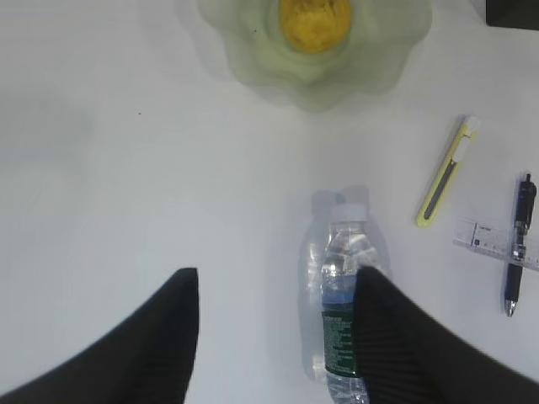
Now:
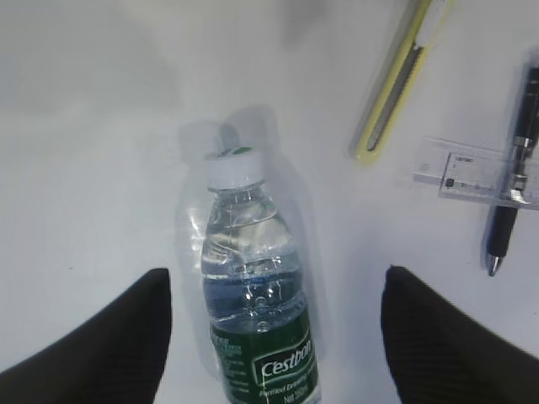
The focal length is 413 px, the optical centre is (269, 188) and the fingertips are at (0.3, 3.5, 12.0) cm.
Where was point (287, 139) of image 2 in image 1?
[373, 207]
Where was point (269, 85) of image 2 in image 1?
[366, 174]
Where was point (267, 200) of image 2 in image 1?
[366, 235]
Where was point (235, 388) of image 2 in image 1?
[342, 356]
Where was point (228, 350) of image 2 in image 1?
[341, 326]
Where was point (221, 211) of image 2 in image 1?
[338, 236]
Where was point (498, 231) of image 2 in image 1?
[511, 282]
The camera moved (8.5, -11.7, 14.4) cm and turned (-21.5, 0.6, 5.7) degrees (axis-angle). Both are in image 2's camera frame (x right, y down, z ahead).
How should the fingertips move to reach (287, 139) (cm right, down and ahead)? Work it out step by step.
Same point in image 1: (373, 207)
Lens distortion: small
Without the rotation = (373, 207) rotated by (21.5, -0.6, -5.7) degrees = (368, 36)
Parallax in y = 36 - 139 = -103 px
Pixels from centre = 36 - 188 = -152 px
Depth = (focal length × move down - pixels from centre × move ahead) / parallax = (413 × (-11.7) - (-152) × 14.4) / (-103) = (-4832.1 - (-2188.8)) / (-103) = -2643.3 / (-103) = 25.7 cm
Right of the camera = (x - centre x) × depth / focal length = (287 - 269) × 25.7 / 413 = 1.1 cm
Down from the camera = (y - centre y) × depth / focal length = (139 - 188) × 25.7 / 413 = -3.0 cm
Offset = (right, down, depth) - fingertips = (1.1, -3.0, 25.7) - (0.3, 3.5, 12.0) = (0.8, -6.5, 13.7) cm
If I closed now, would that point be between the fingertips? no
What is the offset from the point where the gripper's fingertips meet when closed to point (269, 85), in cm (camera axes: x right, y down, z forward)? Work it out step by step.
Same point in image 1: (366, 174)
Lens distortion: small
Without the rotation = (366, 174) rotated by (21.5, -0.6, -5.7) degrees = (360, -1)
Parallax in x = 360 - 269 = 91 px
Pixels from centre = 360 - 269 = 91 px
Depth = (focal length × move right - pixels from centre × move ahead) / parallax = (413 × 8.5 - 91 × 14.4) / 91 = (3510.5 - 1310.4) / 91 = 2200.1 / 91 = 24.2 cm
Right of the camera = (x - centre x) × depth / focal length = (269 - 269) × 24.2 / 413 = 0.0 cm
Down from the camera = (y - centre y) × depth / focal length = (85 - 188) × 24.2 / 413 = -6.0 cm
Offset = (right, down, depth) - fingertips = (0.0, -6.0, 24.2) - (0.3, 3.5, 12.0) = (-0.3, -9.5, 12.2) cm
If I closed now, would that point be between the fingertips? no
